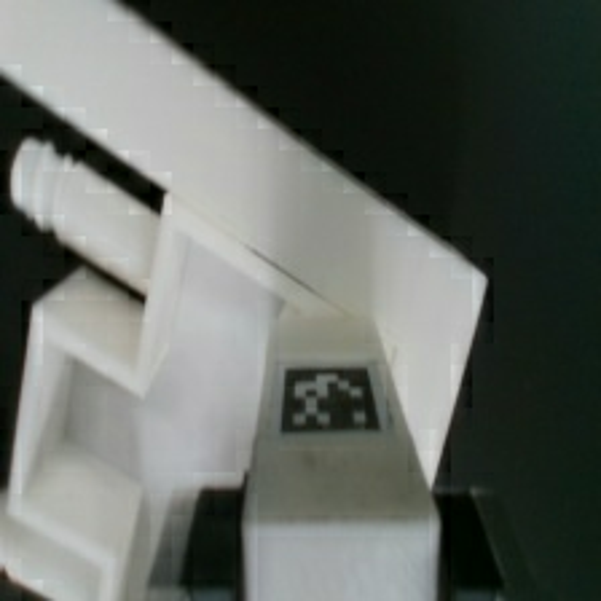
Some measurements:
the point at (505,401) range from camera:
16.4 centimetres
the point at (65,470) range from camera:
15.9 centimetres
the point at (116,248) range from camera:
14.2 centimetres
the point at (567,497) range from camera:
16.9 centimetres
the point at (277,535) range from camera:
6.6 centimetres
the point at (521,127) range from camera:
15.2 centimetres
